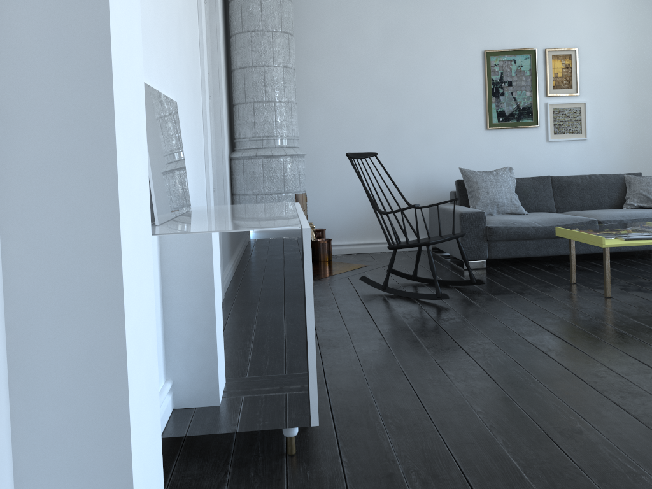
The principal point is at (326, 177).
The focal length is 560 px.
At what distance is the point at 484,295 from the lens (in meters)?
3.76

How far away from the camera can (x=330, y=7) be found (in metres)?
5.66

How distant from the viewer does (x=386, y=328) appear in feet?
10.2

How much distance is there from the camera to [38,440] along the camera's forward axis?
38.0 inches

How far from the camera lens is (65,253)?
3.16 ft

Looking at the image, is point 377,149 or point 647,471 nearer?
point 647,471

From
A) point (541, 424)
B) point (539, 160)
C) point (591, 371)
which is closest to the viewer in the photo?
point (541, 424)

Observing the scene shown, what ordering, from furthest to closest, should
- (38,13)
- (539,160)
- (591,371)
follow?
1. (539,160)
2. (591,371)
3. (38,13)

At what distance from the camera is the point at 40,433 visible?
97cm

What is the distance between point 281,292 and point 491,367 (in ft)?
4.08

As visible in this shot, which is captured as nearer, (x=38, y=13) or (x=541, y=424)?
(x=38, y=13)

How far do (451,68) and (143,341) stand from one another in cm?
517

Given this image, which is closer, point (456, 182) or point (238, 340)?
point (238, 340)

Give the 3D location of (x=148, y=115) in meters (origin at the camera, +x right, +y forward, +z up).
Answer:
(-0.63, 1.98, 0.22)

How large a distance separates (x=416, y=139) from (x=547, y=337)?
10.4 feet

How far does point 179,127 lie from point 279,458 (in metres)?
1.47

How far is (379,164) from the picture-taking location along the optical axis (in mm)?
5731

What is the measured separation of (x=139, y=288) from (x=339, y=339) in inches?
79.4

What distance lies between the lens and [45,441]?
0.97 meters

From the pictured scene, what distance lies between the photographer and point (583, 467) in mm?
1652

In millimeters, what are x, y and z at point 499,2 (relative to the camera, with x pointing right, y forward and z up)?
(1792, 5792, 1812)

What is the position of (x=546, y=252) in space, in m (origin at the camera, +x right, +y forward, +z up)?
(1.84, 4.69, -0.63)

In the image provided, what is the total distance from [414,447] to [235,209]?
4.28m
